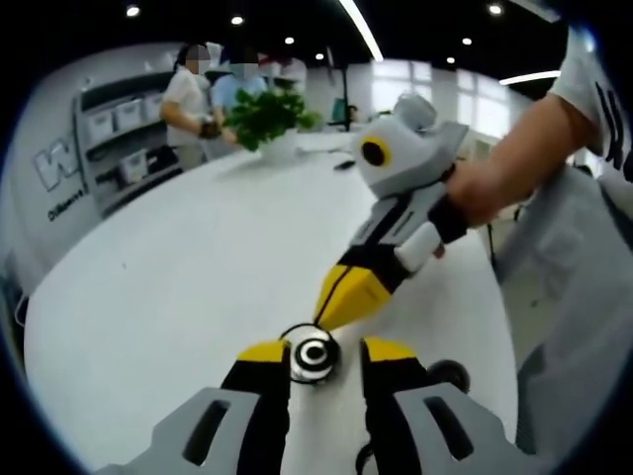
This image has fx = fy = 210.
What is the distance between pixel (345, 272) and pixel (160, 313), measured point to point in m? Tell me briefly. My estimate is 0.227m.
What is the distance between pixel (367, 342) and pixel (446, 276), measured point to point in m? Tell me briefly. My estimate is 0.178m.
What is the distance between pixel (226, 213) and pixel (187, 328), measured point to point in m? Tell me briefly. My estimate is 0.276m.
how far away is pixel (370, 353) from the camera in this shot
(in m) Tell me briefly. Somewhere near 0.087m.
what is the distance from camera to pixel (226, 213) minus the distance to pixel (446, 276)
(in m) Tell me briefly. Around 0.182m deeper.
what depth is pixel (367, 342) at
(in m) Tell me briefly. The depth is 0.097m.
